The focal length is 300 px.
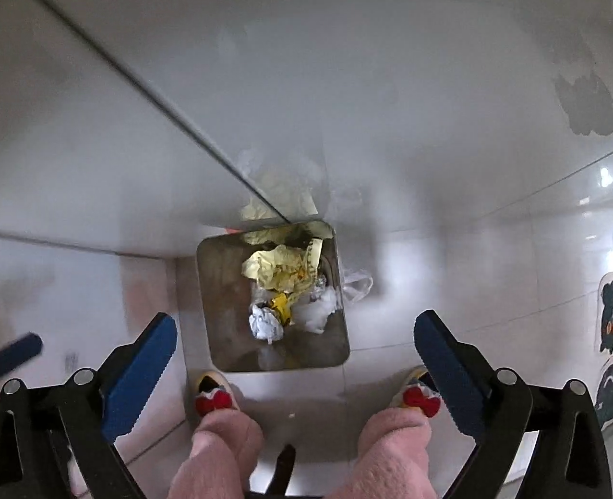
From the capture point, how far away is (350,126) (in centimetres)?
14.2

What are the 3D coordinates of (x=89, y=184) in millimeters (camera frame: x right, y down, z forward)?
(-153, -44, 164)

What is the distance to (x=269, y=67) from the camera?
0.295 feet

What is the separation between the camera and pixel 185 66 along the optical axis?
0.08m

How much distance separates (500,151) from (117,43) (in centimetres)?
24.3

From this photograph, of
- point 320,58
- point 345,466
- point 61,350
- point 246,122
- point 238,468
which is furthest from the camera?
point 345,466

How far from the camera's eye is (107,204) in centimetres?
21.4

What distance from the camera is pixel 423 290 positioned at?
694 millimetres

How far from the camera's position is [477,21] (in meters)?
0.06

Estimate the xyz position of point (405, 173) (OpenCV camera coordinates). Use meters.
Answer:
(0.083, -0.062, 0.231)

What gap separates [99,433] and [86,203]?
0.23 metres

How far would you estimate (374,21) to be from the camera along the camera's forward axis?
6.9 cm

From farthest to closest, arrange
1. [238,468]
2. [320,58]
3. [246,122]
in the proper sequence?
[238,468]
[246,122]
[320,58]

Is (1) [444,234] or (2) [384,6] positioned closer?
(2) [384,6]

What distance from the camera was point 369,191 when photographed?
0.920 feet

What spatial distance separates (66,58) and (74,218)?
245mm

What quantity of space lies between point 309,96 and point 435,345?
0.11 meters

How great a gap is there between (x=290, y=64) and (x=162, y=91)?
1.97 inches

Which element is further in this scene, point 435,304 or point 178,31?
point 435,304

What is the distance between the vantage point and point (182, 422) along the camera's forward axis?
0.66 m

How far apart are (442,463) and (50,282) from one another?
1040 millimetres

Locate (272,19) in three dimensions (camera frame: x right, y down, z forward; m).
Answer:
(-0.009, -0.067, 0.067)

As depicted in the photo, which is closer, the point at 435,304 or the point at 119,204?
the point at 119,204
